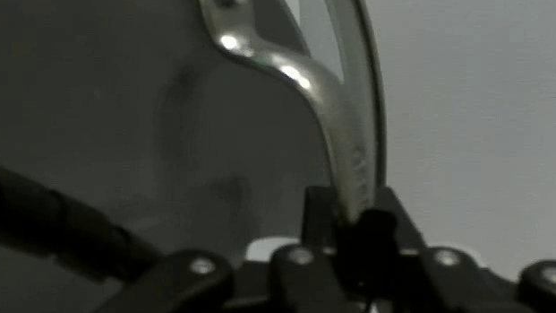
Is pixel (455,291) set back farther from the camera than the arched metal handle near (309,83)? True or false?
false

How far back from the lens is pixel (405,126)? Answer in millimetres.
416 millimetres

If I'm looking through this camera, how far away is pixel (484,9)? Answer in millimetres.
379 millimetres

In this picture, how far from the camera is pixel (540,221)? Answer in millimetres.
382 millimetres

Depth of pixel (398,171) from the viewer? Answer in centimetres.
42.4 centimetres

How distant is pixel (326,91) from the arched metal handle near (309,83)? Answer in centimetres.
0.4 centimetres

